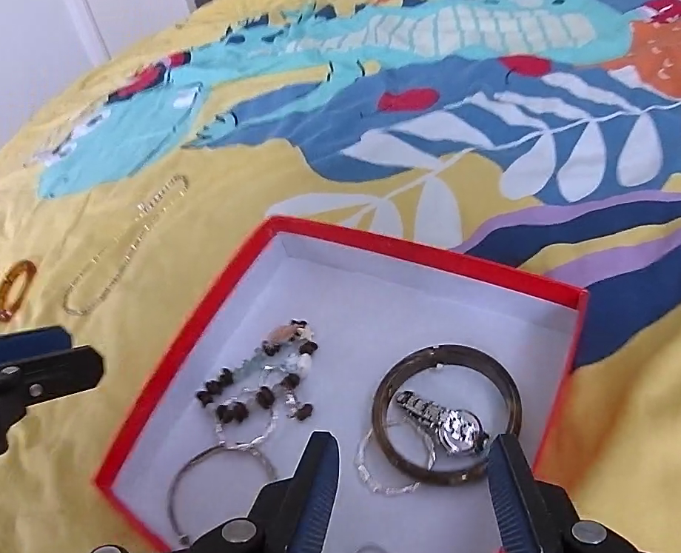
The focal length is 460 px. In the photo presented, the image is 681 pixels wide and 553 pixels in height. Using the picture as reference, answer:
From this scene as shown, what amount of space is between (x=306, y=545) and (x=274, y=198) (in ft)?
1.042

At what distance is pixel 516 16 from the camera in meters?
0.556

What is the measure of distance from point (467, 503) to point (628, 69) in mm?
462

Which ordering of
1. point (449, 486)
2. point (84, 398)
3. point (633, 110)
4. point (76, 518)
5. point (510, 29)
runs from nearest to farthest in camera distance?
point (449, 486) < point (76, 518) < point (84, 398) < point (633, 110) < point (510, 29)

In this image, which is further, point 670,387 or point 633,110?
point 633,110

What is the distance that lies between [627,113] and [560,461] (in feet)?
1.070

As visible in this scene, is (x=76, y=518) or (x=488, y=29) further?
(x=488, y=29)

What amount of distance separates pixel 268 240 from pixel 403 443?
0.161 meters

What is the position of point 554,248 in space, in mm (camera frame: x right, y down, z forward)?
(128, -19, 256)

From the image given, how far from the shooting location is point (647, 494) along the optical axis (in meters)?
0.143

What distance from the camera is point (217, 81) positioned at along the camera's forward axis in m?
0.623

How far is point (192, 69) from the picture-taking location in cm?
70.0

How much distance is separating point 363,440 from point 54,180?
2.061 ft

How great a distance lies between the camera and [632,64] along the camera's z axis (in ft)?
1.277

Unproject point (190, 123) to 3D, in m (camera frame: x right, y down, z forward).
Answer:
(-0.194, -0.195, 0.540)

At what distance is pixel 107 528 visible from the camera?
0.222m

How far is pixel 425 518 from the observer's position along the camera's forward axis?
0.189 meters

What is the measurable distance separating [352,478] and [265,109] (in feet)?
1.375

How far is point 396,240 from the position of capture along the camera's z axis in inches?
10.09

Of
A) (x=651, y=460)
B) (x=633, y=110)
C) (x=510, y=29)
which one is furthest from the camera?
(x=510, y=29)

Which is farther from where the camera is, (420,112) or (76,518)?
(420,112)

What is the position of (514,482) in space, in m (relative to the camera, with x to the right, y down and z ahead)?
(0.036, 0.043, 0.084)

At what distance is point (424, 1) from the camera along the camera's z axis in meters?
0.666
